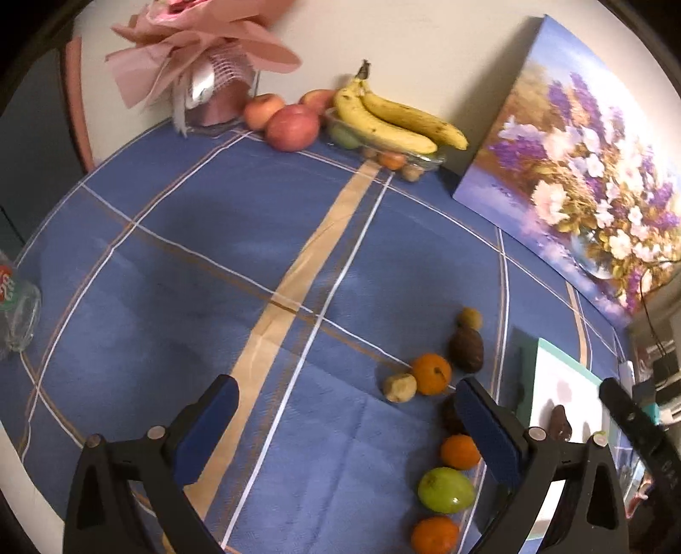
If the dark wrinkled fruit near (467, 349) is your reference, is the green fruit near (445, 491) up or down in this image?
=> down
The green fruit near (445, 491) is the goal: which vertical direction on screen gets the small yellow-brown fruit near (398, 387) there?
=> down
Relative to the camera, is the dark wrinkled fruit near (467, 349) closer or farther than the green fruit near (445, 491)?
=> farther
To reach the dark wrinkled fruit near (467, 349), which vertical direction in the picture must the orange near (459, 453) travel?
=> up
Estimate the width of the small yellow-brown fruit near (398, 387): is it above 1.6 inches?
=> no
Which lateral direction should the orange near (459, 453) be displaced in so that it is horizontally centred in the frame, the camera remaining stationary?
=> left
